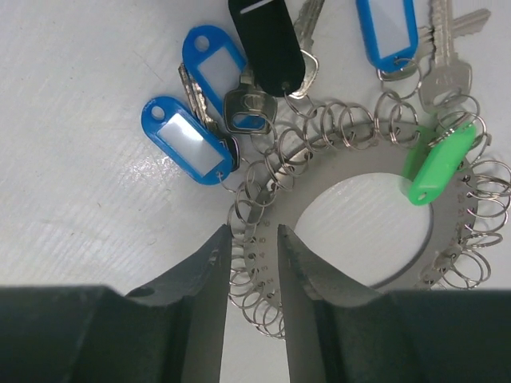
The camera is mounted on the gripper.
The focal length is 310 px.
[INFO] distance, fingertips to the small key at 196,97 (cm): 6.7
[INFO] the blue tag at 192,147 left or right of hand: left
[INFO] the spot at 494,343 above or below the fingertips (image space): below
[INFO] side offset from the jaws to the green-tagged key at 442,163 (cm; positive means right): 9.5
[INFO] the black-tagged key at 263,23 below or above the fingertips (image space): above
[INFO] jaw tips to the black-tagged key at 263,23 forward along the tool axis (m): 0.050
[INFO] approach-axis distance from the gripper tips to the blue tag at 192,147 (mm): 28
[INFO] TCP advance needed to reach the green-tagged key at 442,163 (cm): 3.0
